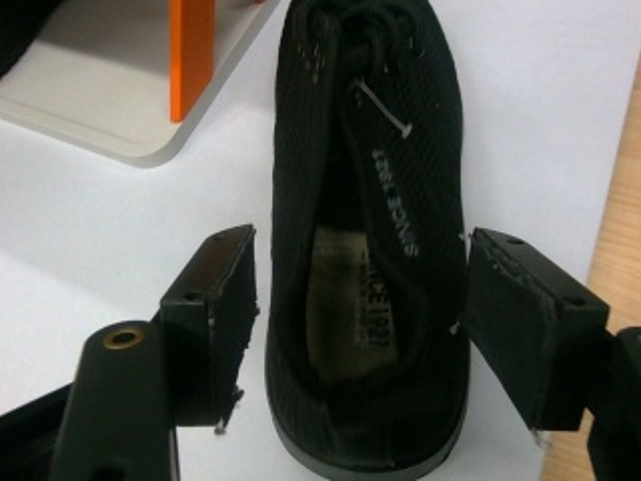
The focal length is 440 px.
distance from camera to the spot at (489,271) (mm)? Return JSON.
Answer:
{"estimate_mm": 91}
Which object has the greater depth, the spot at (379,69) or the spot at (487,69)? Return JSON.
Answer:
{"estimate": "spot at (487,69)"}
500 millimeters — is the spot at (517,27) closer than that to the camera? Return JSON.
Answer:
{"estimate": true}
